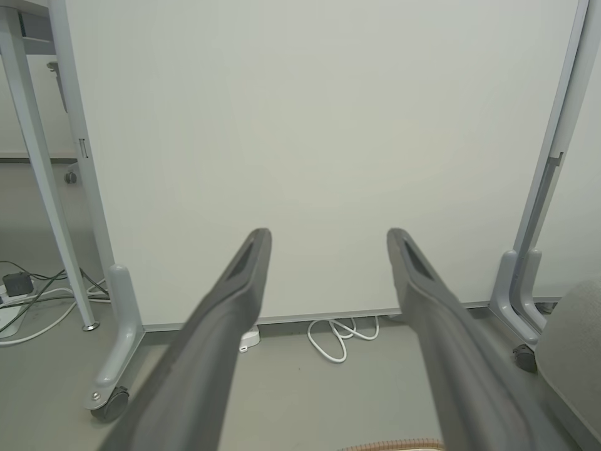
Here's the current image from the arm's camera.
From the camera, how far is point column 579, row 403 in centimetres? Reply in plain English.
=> About 46.0 centimeters from the camera.
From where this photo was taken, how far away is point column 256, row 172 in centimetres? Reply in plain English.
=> About 64.9 centimeters.
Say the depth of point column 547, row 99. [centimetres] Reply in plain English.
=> The depth is 60.7 centimeters.
